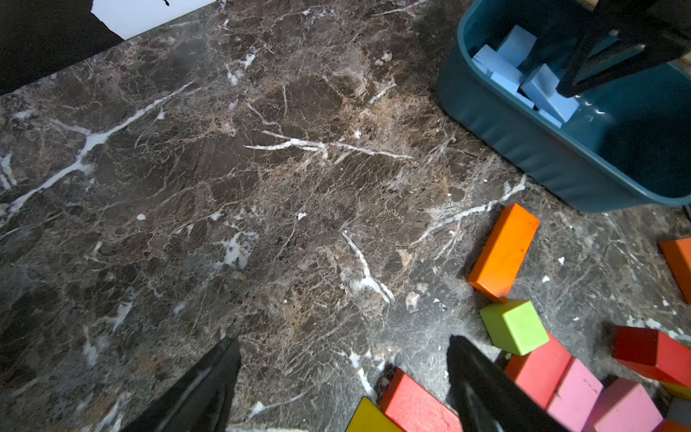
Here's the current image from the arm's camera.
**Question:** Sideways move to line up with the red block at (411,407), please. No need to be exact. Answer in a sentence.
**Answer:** For the fingers to line up with the red block at (411,407), the hand should shift 53 millimetres to the right.

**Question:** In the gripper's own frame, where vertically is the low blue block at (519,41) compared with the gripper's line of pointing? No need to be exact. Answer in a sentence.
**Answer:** According to the wrist camera, the low blue block at (519,41) sits relative to the claw's center line at 123 millimetres up.

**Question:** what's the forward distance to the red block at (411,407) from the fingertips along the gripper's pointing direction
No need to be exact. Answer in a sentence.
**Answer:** The approach depth from the fingertips to the red block at (411,407) is about 35 millimetres.

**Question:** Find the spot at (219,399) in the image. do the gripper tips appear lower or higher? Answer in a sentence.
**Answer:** The gripper tips are higher in the image.

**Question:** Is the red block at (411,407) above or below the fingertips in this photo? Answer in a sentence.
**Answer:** In the photo, the red block at (411,407) is below the fingertips.

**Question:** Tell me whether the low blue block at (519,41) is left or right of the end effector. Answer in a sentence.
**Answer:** Compared with the jaws, the low blue block at (519,41) is off to the right.

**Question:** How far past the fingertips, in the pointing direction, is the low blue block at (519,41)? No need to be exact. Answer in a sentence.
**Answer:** The low blue block at (519,41) lies ahead of the gripper tips, along the gripper axis, by 264 millimetres.

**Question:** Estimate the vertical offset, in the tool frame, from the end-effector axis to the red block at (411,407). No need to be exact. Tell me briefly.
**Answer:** It's 114 millimetres down.

